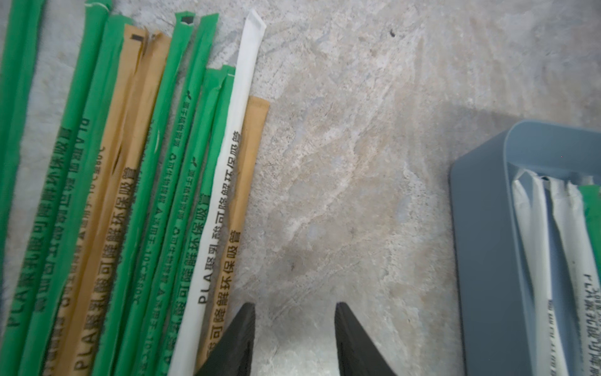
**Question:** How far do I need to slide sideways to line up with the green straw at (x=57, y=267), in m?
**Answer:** Left by 0.115 meters

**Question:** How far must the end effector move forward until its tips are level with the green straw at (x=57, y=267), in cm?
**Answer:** Roughly 1.2 centimeters

